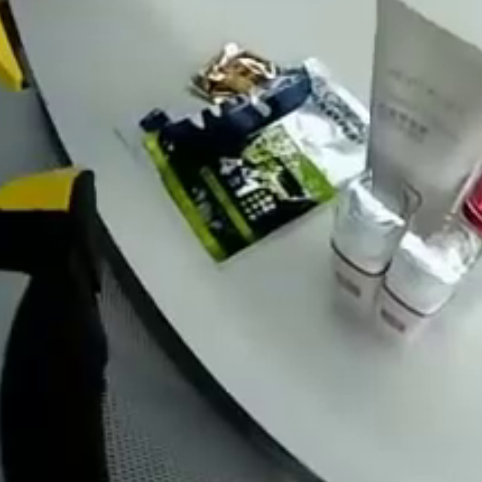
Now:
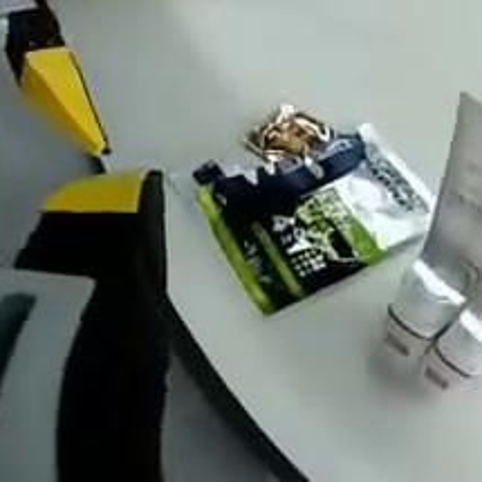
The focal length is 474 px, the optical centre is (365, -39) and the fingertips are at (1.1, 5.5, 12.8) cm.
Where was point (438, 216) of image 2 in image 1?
[373, 136]
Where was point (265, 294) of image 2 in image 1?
[216, 240]
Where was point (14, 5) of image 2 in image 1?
out of view
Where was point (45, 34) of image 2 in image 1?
out of view
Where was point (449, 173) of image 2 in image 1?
[377, 85]
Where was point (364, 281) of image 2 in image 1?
[316, 219]
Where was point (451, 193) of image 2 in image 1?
[382, 108]
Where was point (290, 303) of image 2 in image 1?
[242, 248]
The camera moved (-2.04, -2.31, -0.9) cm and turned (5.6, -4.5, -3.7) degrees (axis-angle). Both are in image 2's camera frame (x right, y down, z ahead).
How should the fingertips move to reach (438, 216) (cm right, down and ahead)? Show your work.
Match in image 1: (373, 136)
Lens distortion: too large to triangulate
Depth by eye ≈ 18.9 cm
Right of the camera ≈ 3.3 cm
Down from the camera ≈ 11.5 cm
Offset = (right, down, depth) - fingertips = (3.3, 11.5, 18.9) - (1.1, 5.5, 12.8) = (2.2, 6.0, 6.1) cm
Between the fingers? no
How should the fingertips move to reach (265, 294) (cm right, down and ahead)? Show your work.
Match in image 1: (216, 240)
Lens distortion: too large to triangulate
Depth by eye ≈ 24.1 cm
Right of the camera ≈ -6.3 cm
Down from the camera ≈ 21.2 cm
Offset = (right, down, depth) - fingertips = (-6.3, 21.2, 24.1) - (1.1, 5.5, 12.8) = (-7.4, 15.7, 11.3) cm
Between the fingers? no
